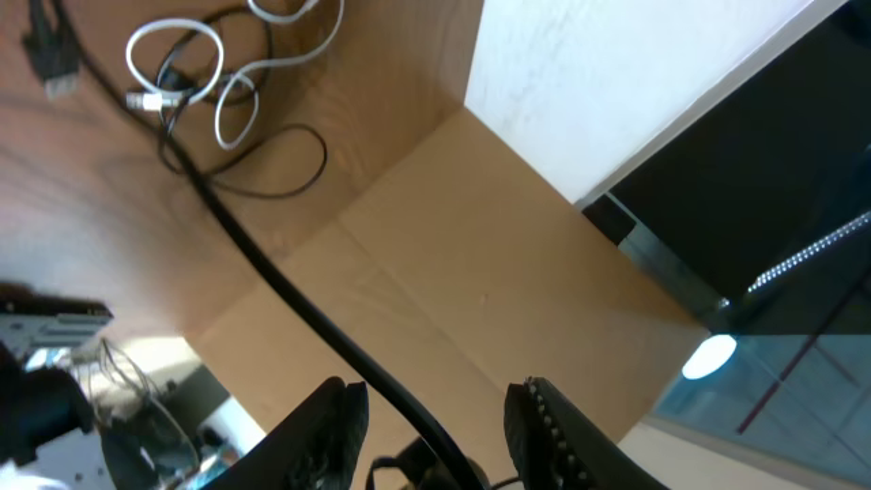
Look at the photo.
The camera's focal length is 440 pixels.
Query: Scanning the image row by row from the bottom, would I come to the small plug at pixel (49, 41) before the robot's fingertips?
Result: No.
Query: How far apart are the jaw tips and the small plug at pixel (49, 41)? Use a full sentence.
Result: The small plug at pixel (49, 41) lies roughly 38.0 cm from the fingertips.
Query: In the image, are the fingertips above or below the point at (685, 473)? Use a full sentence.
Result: The fingertips appear above the point at (685, 473) in the image.
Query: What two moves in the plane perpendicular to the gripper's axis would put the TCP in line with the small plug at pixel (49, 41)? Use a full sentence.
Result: The in-plane displacement from the gripper axis to the small plug at pixel (49, 41) amounts to 26.8 cm left and 6.5 cm up.
